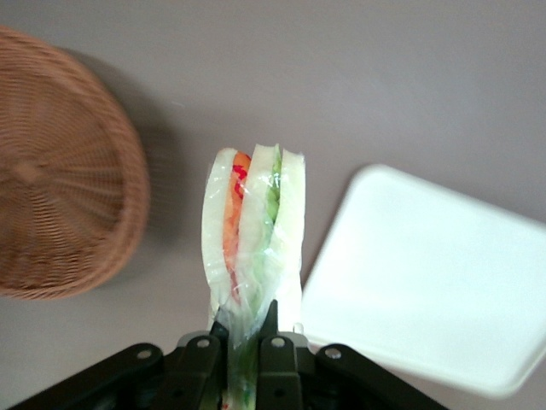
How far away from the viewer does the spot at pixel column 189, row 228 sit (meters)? approx. 0.422 m
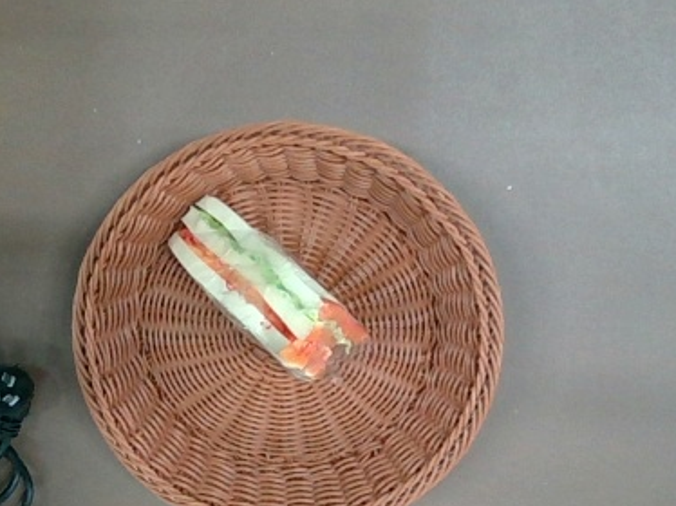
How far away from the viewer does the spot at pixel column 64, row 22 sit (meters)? approx. 0.494 m
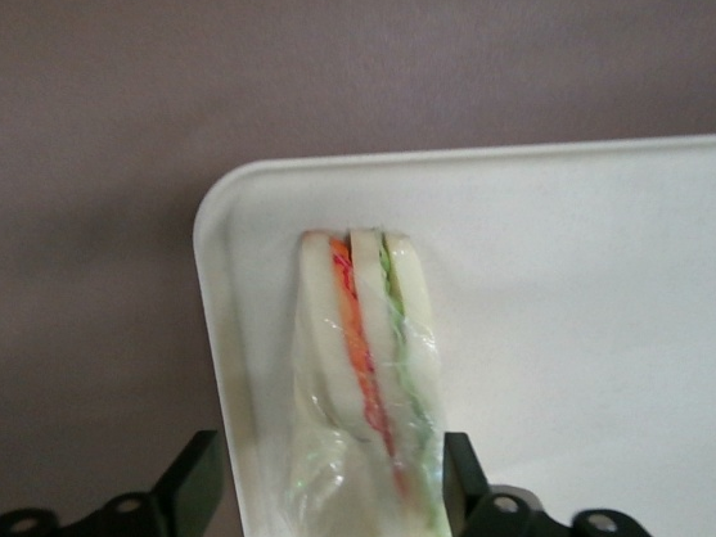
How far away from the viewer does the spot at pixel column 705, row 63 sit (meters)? approx. 0.210 m
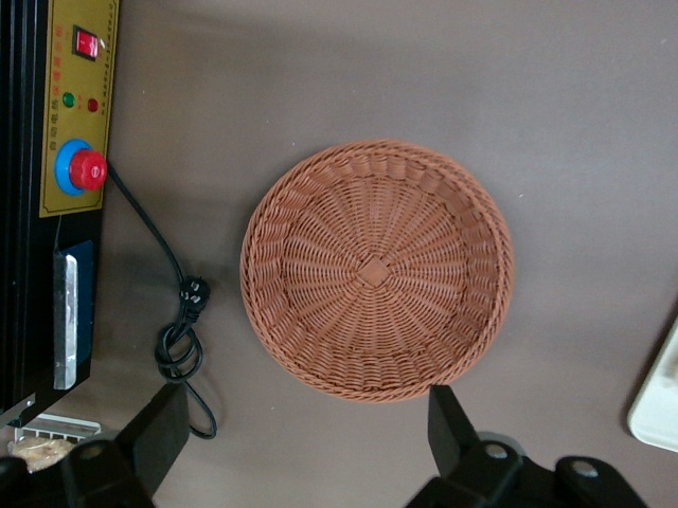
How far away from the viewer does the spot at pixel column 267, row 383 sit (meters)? approx. 0.538 m
